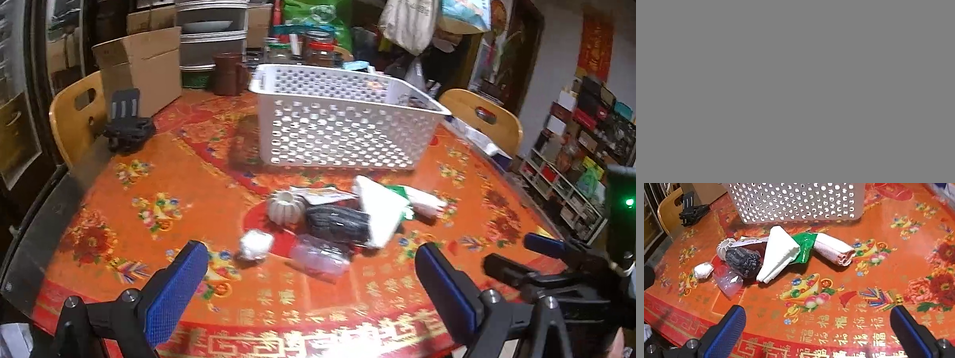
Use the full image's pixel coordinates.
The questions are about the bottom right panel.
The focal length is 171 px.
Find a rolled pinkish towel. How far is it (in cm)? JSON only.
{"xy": [834, 249], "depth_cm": 23.9}
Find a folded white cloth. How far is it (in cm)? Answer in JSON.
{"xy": [779, 259], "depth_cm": 23.1}
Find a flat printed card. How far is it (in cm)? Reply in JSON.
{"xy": [752, 240], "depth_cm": 26.9}
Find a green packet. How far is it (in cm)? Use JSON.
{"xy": [806, 246], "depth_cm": 25.0}
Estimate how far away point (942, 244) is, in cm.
25.4
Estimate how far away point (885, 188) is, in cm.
44.7
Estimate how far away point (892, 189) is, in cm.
44.0
